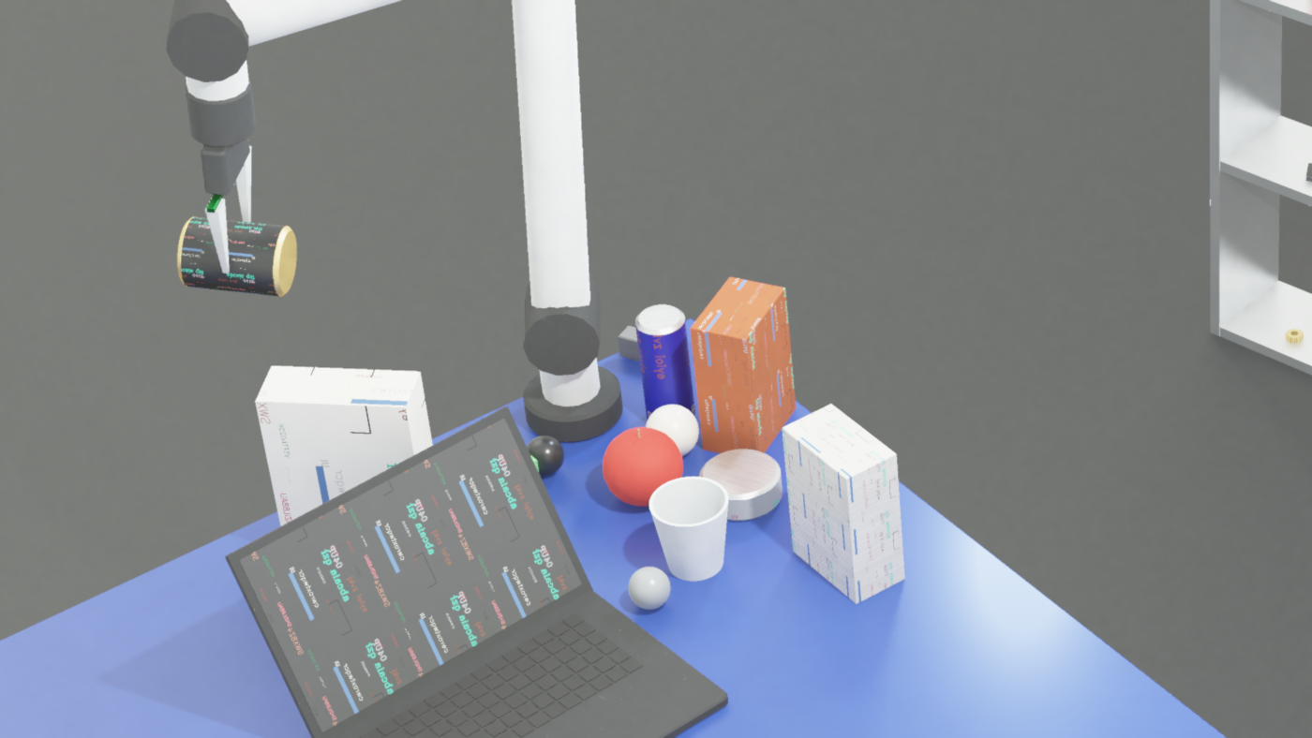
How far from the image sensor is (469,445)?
3.454 m

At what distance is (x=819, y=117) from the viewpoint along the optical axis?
5872 millimetres

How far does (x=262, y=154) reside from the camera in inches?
234.03

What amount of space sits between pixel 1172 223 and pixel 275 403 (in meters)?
2.368

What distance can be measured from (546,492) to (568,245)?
276mm

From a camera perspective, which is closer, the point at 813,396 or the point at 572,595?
the point at 572,595

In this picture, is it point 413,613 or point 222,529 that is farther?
point 222,529

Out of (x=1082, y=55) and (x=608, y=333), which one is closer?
(x=608, y=333)

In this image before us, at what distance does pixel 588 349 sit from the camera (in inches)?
144.09

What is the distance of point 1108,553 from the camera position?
487.5 centimetres

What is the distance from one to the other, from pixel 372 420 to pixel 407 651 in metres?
0.245

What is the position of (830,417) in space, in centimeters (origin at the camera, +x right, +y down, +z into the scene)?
(17.4, 4.8, 345.2)

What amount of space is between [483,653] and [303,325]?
214.4 centimetres

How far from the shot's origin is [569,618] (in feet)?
11.380

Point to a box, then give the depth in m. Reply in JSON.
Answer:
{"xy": [843, 503], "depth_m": 3.396}

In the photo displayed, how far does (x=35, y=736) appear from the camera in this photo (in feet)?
11.221

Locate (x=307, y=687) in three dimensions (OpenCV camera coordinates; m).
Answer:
(-0.337, 0.309, 3.351)

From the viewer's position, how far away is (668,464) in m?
3.584
